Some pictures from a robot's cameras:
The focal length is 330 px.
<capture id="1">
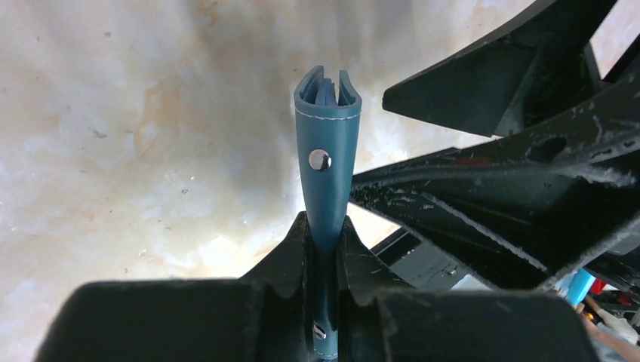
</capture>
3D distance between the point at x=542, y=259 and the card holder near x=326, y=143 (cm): 8.0
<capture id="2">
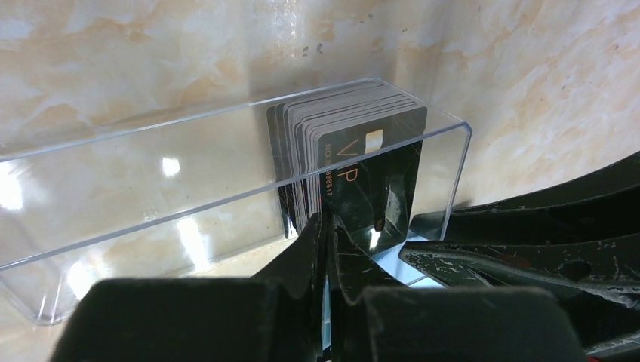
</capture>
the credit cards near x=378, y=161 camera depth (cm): 14.8
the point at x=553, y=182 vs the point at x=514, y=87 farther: point at x=553, y=182
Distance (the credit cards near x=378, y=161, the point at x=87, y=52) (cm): 11.8
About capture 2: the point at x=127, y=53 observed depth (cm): 11.7
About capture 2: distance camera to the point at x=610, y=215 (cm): 12.4
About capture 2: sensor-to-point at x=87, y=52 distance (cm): 11.2
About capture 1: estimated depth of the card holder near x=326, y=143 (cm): 9.4
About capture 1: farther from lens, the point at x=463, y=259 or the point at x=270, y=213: point at x=270, y=213
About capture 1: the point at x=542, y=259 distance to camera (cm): 10.5
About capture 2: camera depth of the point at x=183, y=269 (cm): 18.4
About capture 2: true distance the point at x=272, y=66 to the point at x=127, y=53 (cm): 5.5
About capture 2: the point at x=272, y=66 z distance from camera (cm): 14.3
